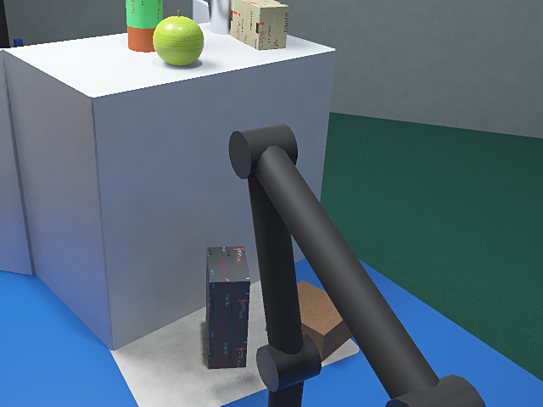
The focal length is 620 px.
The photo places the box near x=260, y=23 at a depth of 108 centimetres.
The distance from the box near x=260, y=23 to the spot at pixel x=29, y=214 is 55 centimetres.
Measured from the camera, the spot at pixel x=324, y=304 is 109 centimetres away.
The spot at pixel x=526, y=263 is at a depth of 266 centimetres.
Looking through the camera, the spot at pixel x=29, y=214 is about 115 centimetres away.
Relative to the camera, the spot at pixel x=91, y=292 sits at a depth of 104 centimetres.
